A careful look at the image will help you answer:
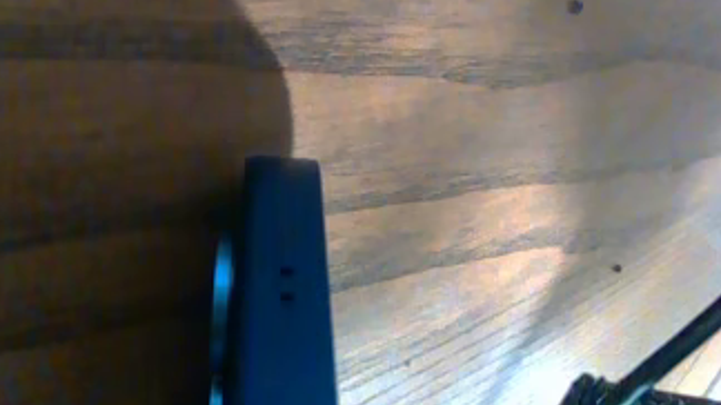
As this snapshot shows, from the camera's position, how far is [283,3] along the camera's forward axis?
0.07 m

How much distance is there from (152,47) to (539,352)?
15.7 centimetres

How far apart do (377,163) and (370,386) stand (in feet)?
0.16

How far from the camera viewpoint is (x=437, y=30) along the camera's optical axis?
8.7 centimetres

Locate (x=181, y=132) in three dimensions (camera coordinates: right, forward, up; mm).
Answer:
(-17, 66, 7)

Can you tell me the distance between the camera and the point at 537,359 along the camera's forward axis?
0.636 ft

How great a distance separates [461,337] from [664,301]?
15.4 centimetres

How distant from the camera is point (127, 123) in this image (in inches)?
2.41

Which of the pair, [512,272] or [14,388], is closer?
[14,388]

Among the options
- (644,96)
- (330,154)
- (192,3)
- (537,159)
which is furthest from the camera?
(644,96)

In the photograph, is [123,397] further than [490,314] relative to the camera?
No

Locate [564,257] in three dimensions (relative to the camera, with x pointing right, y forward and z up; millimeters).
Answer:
(43, 164, -12)

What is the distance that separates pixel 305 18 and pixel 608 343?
203mm

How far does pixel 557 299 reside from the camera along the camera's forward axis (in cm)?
17.7

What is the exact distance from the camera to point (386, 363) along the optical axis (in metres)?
0.13

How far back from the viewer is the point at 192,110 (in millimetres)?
66

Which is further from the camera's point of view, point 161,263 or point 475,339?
point 475,339

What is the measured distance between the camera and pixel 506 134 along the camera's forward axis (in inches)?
4.46

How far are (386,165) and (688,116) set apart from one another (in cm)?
10.8

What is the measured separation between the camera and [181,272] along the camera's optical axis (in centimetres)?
7.6

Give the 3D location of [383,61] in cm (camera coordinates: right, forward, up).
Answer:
(0.2, 8.3, 1.6)

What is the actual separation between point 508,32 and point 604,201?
3.02 inches

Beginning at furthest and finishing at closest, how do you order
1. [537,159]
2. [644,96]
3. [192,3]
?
[644,96] → [537,159] → [192,3]
